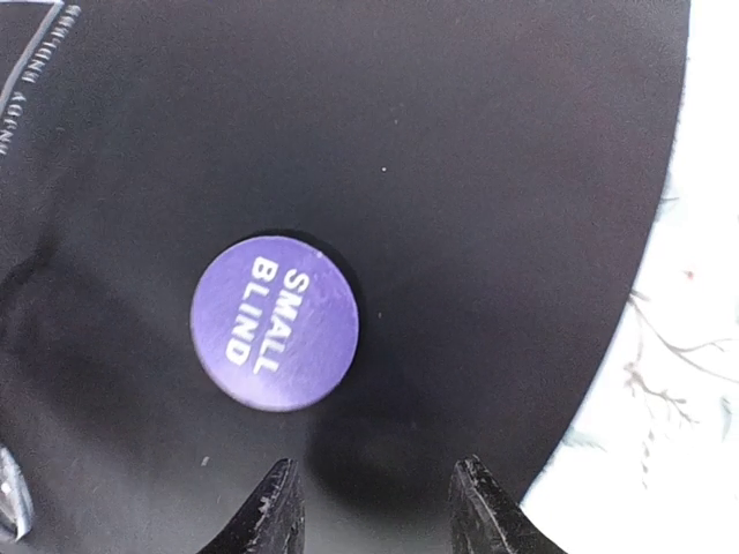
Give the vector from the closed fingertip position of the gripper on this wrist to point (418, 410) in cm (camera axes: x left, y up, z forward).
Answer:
(-1.1, 1.5, 1.0)

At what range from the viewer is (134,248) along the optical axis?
0.11 m

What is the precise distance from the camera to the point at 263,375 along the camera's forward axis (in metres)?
0.10

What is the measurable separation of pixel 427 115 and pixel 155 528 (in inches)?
6.48

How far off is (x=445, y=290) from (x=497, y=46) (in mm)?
76

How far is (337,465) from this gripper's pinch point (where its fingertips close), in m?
0.01

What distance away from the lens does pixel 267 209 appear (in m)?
0.10

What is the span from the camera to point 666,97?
10.0 centimetres

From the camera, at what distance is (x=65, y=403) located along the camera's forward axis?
108 mm

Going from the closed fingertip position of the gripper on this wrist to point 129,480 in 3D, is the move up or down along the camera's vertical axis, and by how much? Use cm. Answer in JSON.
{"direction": "down", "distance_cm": 2.0}

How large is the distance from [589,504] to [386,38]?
0.534 feet

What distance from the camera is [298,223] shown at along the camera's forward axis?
4.12 inches

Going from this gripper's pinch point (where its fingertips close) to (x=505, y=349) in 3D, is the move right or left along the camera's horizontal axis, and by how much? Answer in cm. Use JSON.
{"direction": "right", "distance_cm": 3.5}

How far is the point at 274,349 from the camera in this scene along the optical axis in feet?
0.33

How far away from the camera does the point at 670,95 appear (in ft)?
0.33

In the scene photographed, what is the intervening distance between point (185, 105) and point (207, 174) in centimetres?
2.6

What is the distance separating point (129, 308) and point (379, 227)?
0.266 ft

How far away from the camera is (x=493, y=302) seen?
10.2cm

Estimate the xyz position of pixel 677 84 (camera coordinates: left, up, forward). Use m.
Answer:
(-0.109, 0.068, 0.100)

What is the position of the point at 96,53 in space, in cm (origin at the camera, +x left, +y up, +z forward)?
(10.6, 8.5, 10.9)

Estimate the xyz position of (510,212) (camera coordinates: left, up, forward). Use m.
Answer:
(-0.038, 0.017, 0.102)

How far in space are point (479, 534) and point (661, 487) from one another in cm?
8.9
